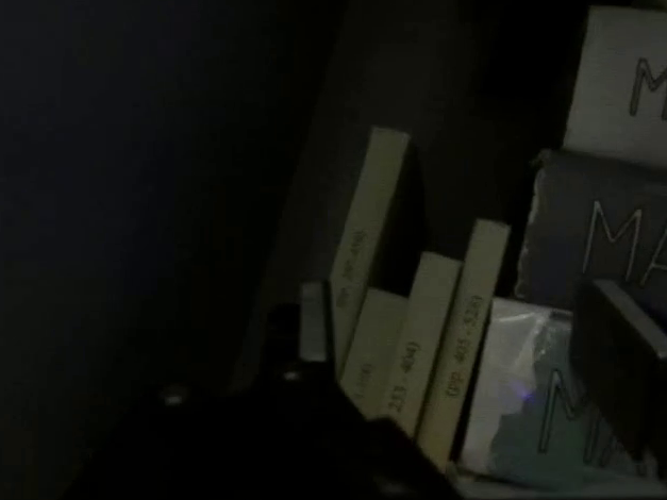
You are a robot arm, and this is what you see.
Input: Determine whether the spot at pixel column 326, row 212 or the spot at pixel column 394, row 203 is closer to the camera.
Output: Going with the spot at pixel column 394, row 203.
Input: What depth would a depth sensor at the camera report for the spot at pixel column 583, row 302?
Output: Depth: 16.7 centimeters.
Input: I'd like the distance from the camera to the spot at pixel column 366, row 3.
Output: Maybe 36.3 centimeters.
Input: Say how far the spot at pixel column 326, row 212 is from the spot at pixel column 583, row 302.
Output: The distance is about 19.8 centimeters.
